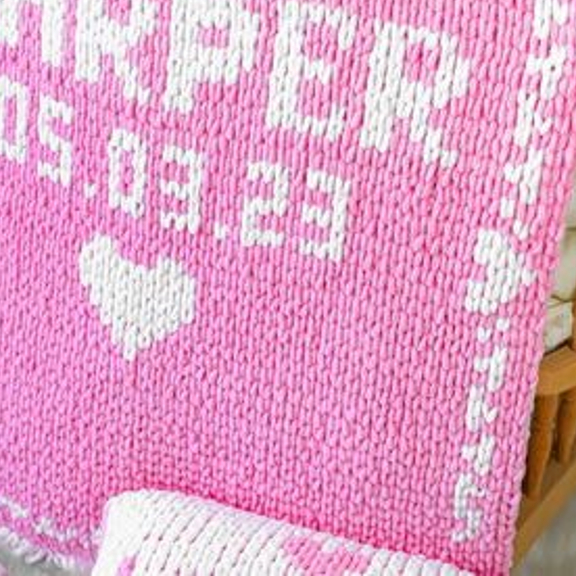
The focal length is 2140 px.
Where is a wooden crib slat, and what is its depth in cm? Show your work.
Location: (541, 443)
Edge pixels: (531, 497), (549, 397)
Span in pixels = √((549 − 531)² + (497 − 397)²) = 102 px
Actual span ≈ 12.0 cm
Distance = focal length × actual span / span in pixels = 2140 × 12.0 / 102 = 251.8 cm
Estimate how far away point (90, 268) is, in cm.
251.5
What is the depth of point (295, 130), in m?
2.356
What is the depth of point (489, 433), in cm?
236.6
